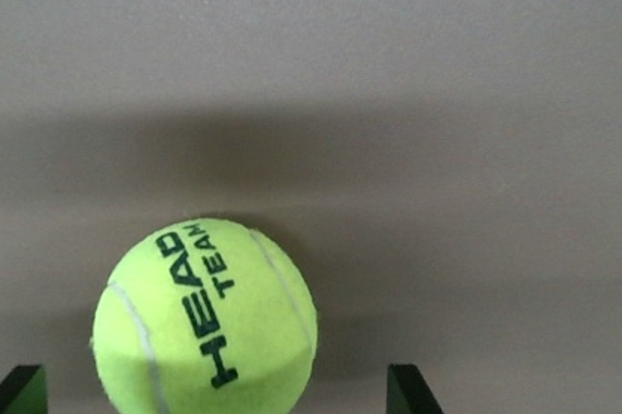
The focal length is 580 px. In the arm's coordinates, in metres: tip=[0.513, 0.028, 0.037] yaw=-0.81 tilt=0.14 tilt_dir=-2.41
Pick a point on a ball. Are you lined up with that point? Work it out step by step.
Ball: at (205, 334)
Going straight down, the gripper lands at: (218, 376)
Gap right in the image ≈ -0.001 m
Gap up in the image ≈ 0.022 m
Image right, in the arm's axes = (cos(yaw), sin(yaw)) = (cos(-0.81), sin(-0.81)) = (0.689, -0.724)
Image up, in the arm's axes = (-sin(yaw), cos(yaw)) = (0.724, 0.689)
Move = gap right × image right + gap up × image up = -0.001 × (0.689, -0.724) + 0.022 × (0.724, 0.689) = (0.015, 0.016) m
Goal = tip + move = (0.513, 0.028) + (0.015, 0.016) = (0.528, 0.044) m
Length of the move = √(0.015² + 0.016²) = 0.022 m
Lined up (within 0.02 m)? 0.022 ≥ 0.02, so no
